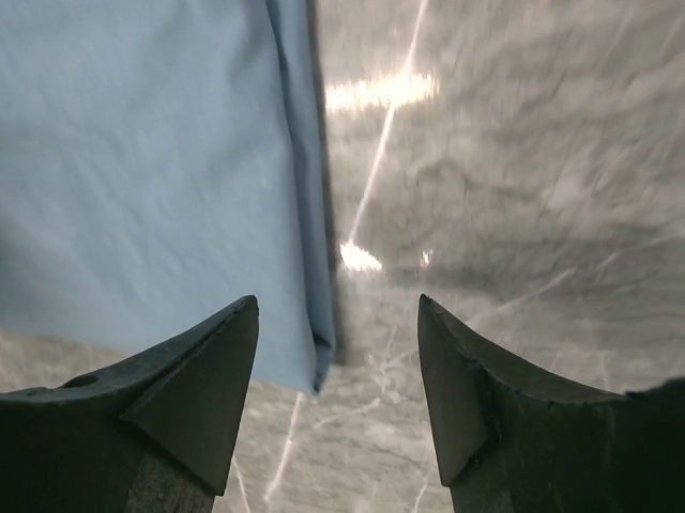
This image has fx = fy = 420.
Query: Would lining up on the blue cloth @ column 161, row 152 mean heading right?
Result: No.
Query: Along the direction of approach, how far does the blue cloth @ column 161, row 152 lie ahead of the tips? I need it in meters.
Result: 0.082
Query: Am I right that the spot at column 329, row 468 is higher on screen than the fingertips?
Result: No.
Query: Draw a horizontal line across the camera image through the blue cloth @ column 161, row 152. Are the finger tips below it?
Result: Yes.
